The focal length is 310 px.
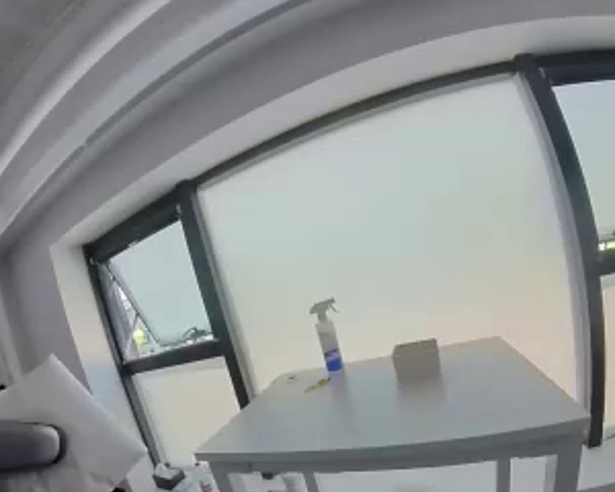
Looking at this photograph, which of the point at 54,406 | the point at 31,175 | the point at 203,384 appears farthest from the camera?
the point at 203,384

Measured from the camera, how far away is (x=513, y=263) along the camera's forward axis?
1248 millimetres

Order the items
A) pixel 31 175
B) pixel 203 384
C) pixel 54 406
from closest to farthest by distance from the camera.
pixel 54 406, pixel 31 175, pixel 203 384

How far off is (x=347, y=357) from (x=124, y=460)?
134.8 centimetres

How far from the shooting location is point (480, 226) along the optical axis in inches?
51.20

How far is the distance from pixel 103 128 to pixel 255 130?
0.689 metres

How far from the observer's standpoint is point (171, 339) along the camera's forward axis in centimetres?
172.1

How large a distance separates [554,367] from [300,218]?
1.345 m

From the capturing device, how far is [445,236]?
4.384 feet

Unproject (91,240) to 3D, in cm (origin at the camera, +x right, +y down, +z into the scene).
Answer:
(-140.9, -11.5, 181.9)

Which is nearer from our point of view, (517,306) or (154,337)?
(517,306)

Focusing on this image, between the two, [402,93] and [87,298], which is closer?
[402,93]

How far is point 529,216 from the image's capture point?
1.246 metres

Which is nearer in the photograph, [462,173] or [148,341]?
[462,173]

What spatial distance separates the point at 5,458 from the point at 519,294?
156.4cm

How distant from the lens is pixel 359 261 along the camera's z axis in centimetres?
142.6

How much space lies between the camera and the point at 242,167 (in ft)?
5.189

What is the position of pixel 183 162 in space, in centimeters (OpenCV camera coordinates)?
(-56.1, -40.9, 143.3)

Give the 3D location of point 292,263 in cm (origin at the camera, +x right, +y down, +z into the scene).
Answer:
(-7.3, 8.1, 151.2)

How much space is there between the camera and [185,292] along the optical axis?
170.4 centimetres

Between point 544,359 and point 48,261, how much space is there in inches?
107.28

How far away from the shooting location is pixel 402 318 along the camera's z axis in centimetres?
134.9

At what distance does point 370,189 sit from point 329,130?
33.6 centimetres
